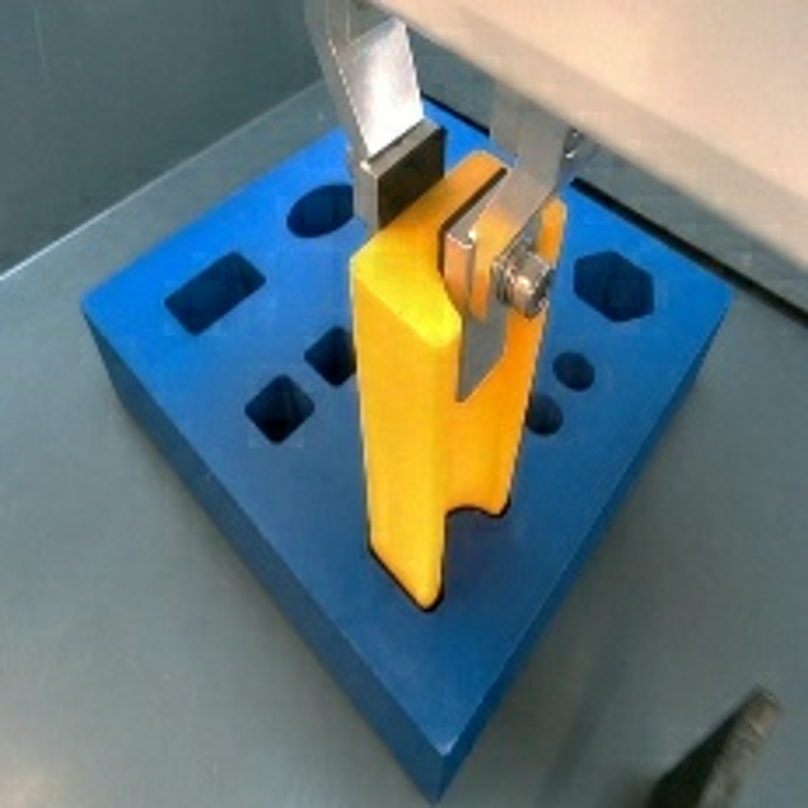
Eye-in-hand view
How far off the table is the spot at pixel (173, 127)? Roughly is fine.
The spot at pixel (173, 127) is 2 centimetres above the table.
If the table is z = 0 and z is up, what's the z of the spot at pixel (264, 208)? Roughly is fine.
Relative to the table, the height of the spot at pixel (264, 208) is 5 centimetres.
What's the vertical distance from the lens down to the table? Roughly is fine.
The camera is 22 centimetres above the table.
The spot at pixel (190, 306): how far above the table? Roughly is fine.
Measured up from the table, the spot at pixel (190, 306) is at 4 centimetres.
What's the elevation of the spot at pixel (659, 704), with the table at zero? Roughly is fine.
Measured up from the table, the spot at pixel (659, 704) is at 0 centimetres.
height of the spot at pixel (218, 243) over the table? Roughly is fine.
The spot at pixel (218, 243) is 5 centimetres above the table.
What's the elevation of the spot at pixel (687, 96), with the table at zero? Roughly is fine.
Measured up from the table, the spot at pixel (687, 96) is at 19 centimetres.
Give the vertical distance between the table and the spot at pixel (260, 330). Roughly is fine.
Measured up from the table, the spot at pixel (260, 330) is at 5 centimetres.
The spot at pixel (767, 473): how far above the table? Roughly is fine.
Measured up from the table, the spot at pixel (767, 473) is at 0 centimetres.
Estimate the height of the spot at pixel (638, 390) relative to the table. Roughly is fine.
Measured up from the table, the spot at pixel (638, 390) is at 5 centimetres.
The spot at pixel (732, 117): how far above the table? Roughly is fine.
Relative to the table, the height of the spot at pixel (732, 117) is 19 centimetres.
